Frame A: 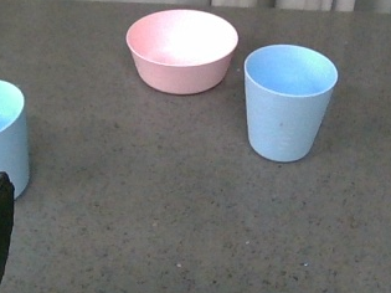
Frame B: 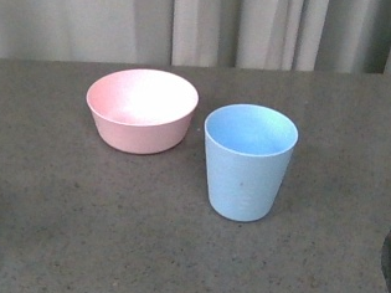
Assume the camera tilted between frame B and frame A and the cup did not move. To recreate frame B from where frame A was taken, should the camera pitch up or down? up
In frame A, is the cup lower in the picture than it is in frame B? no
